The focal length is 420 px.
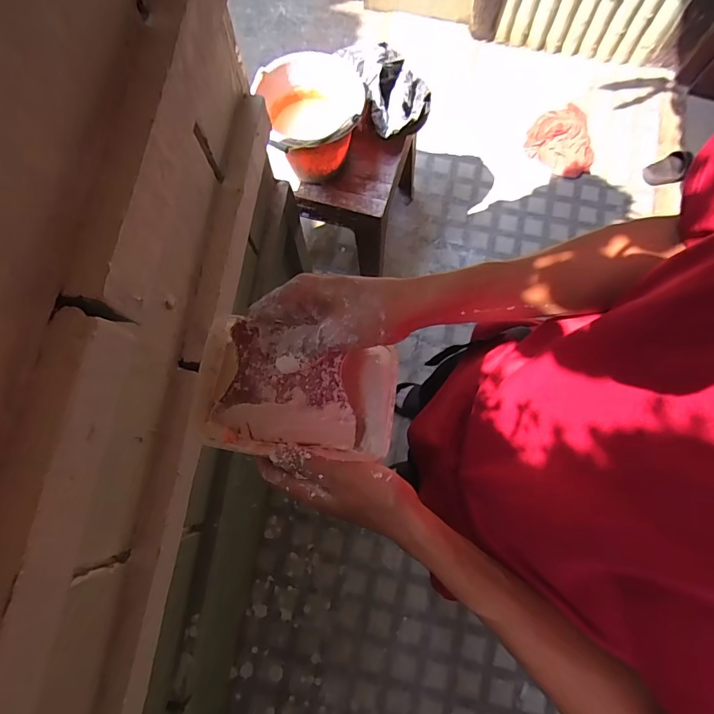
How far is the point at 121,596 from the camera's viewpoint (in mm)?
565

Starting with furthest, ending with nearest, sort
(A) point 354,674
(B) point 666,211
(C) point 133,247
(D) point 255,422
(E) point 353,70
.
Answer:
1. (B) point 666,211
2. (A) point 354,674
3. (E) point 353,70
4. (C) point 133,247
5. (D) point 255,422

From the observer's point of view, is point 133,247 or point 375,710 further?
point 375,710

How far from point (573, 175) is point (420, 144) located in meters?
0.990

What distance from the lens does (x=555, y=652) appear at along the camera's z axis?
11.79 inches

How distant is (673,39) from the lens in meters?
1.632

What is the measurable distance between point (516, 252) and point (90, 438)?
153.6cm

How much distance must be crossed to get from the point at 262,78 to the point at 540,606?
113.8cm

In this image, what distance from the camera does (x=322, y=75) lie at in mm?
1097

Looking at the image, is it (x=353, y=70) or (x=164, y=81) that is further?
(x=353, y=70)

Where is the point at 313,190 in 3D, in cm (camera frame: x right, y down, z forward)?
(-11.8, -44.9, 115.3)

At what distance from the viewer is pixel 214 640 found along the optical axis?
1.234m

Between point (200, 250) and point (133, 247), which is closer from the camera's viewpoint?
point (133, 247)

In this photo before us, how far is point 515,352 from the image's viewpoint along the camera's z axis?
421mm

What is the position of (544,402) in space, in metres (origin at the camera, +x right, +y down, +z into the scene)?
(0.147, 0.036, 0.331)

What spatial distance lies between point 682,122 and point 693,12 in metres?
0.354

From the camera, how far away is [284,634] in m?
1.265

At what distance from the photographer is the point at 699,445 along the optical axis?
0.202 metres

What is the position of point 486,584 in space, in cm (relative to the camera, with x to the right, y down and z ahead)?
(9.7, 17.1, 31.2)

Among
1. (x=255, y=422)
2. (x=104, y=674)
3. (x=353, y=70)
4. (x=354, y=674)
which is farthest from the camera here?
(x=354, y=674)

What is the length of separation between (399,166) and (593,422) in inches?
43.24

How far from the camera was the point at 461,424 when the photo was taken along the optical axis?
0.432m

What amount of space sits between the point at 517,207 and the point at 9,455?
174.9 cm
